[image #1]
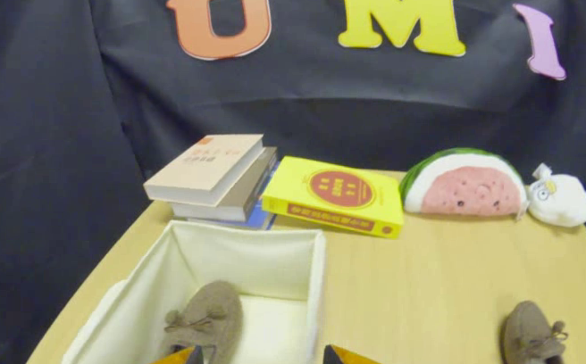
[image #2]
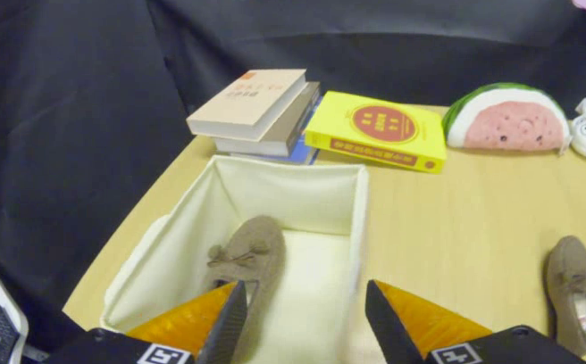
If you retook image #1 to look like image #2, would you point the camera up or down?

down

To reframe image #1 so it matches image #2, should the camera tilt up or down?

down

